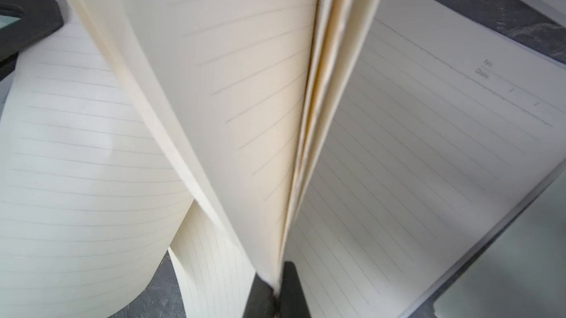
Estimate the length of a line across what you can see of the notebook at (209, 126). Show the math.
True size ≈ 27.7 cm
Edge pixels: (10, 92), (542, 183)
Size in the image = √((542 - 10)² + (183 - 92)²) = 540 px
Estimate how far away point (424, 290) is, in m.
0.142
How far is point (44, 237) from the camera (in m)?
0.148
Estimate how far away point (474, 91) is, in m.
0.155
